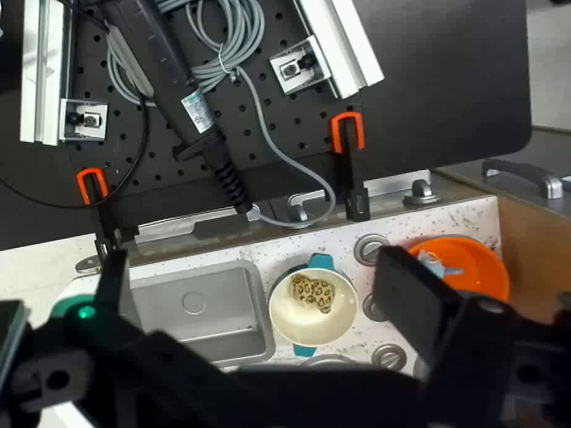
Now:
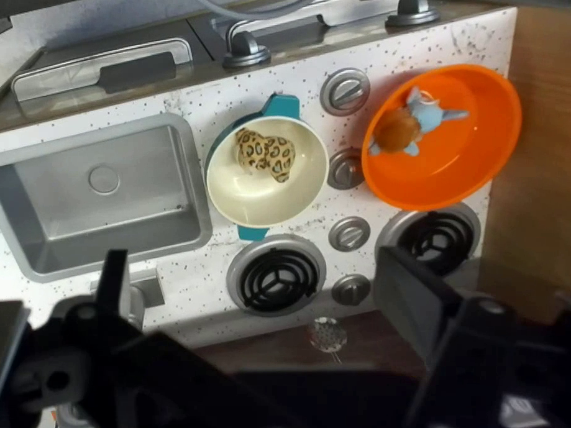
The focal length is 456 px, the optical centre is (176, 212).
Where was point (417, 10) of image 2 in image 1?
[423, 195]
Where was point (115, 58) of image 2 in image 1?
[205, 216]
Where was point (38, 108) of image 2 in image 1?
[151, 250]
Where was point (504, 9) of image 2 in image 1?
[486, 197]
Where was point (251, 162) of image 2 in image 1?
[301, 297]
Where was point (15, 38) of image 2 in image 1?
hidden
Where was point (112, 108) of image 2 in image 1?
[204, 254]
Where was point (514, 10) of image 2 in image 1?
[495, 198]
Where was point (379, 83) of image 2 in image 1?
[397, 244]
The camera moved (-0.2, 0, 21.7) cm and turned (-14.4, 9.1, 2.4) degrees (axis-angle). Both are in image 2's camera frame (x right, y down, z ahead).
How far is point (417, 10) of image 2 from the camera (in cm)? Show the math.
Same point in image 1: (423, 195)
Lens distortion: small
Without the rotation = (423, 195) rotated by (14.4, -9.1, -2.4) degrees = (341, 73)
Disparity in x = 341 - 417 = -76 px
Pixels from centre = 341 - 176 = 165 px
Depth = (focal length × move right - pixels from centre × move ahead) / disparity = (456 × (-0.2) - 165 × 21.7) / (-76) = (-91.2 - 3580.5) / (-76) = -3671.7 / (-76) = 48.3 cm
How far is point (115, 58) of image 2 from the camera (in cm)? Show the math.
Same point in image 1: (205, 216)
Lens distortion: small
Without the rotation = (205, 216) rotated by (14.4, -9.1, -2.4) degrees = (129, 99)
Disparity in y = 99 - 58 = 41 px
Pixels from centre = 99 - 212 = -113 px
Depth = (focal length × move down - pixels from centre × move ahead) / disparity = (456 × 0 - (-113) × 21.7) / 41 = (0 - (-2452.1)) / 41 = 2452.1 / 41 = 59.8 cm
